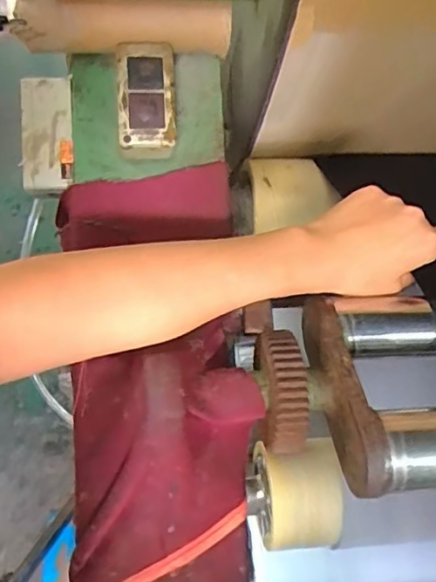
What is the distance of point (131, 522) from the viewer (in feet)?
1.224

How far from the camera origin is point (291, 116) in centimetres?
60.6

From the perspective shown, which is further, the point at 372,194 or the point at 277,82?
the point at 277,82

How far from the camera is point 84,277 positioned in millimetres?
351

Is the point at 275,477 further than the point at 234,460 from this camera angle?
Yes

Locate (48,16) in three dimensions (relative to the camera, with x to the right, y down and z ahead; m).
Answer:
(-0.122, -0.197, 0.389)

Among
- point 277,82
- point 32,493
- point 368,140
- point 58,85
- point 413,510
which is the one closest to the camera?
point 58,85

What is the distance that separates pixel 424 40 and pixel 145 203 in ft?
1.166

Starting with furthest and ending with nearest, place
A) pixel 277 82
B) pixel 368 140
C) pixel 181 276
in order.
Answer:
pixel 368 140
pixel 277 82
pixel 181 276

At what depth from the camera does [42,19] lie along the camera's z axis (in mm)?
392

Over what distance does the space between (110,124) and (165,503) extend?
27.3cm

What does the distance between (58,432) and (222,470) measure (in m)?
1.298

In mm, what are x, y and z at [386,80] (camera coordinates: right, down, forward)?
(178, -222, 585)

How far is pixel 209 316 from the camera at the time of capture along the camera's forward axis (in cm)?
38.5

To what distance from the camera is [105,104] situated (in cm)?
41.1

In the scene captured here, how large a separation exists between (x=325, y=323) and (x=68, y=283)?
0.602 ft

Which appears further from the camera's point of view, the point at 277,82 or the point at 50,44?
the point at 277,82

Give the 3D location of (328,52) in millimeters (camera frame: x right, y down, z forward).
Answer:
(105, -226, 522)

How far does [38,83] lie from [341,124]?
0.344 m

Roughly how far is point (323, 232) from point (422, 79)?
30.9 centimetres

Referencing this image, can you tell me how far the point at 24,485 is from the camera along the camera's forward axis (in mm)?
1496

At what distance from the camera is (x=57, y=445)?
156.8 centimetres

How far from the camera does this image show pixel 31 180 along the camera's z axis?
16.59 inches
